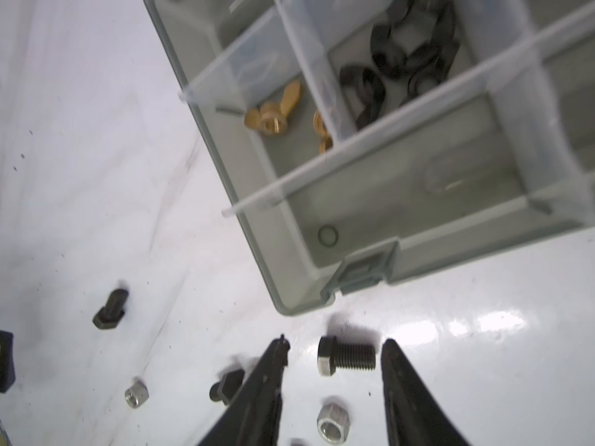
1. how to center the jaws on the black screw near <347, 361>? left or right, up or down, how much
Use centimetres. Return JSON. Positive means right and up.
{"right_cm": 1.3, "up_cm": -8.0}
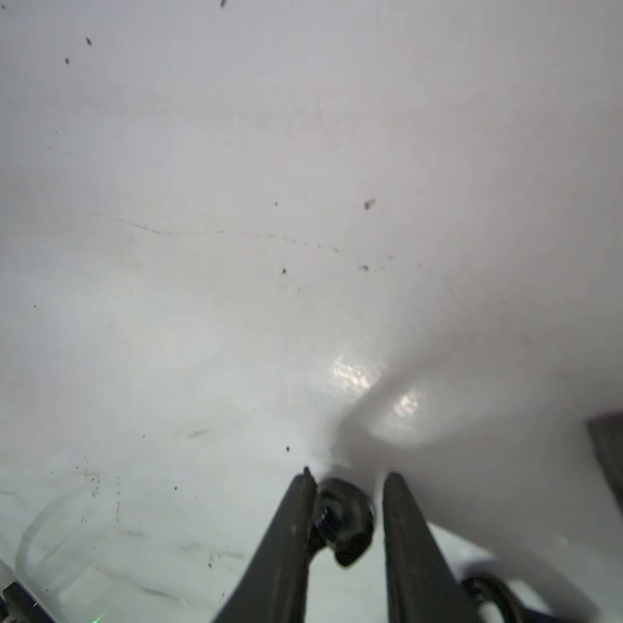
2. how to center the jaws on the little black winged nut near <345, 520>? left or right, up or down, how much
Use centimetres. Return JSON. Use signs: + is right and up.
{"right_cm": 0.1, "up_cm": -1.2}
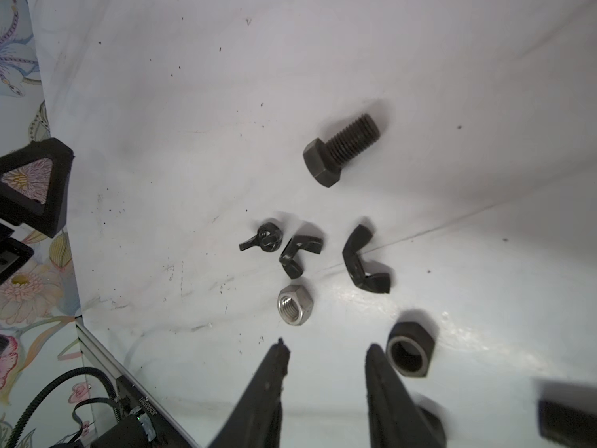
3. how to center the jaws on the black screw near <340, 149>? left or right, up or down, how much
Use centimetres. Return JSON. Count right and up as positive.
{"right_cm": 1.1, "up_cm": 5.0}
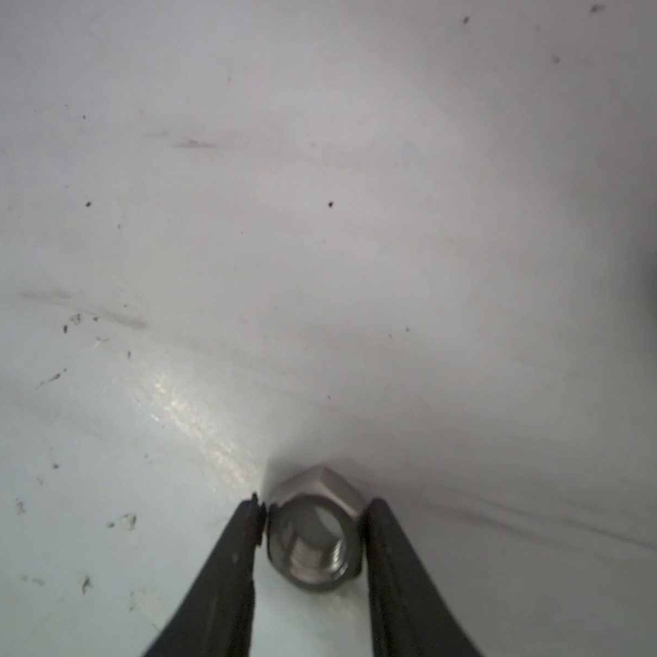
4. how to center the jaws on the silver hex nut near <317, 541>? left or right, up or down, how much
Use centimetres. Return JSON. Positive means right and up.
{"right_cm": 0.3, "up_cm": -0.5}
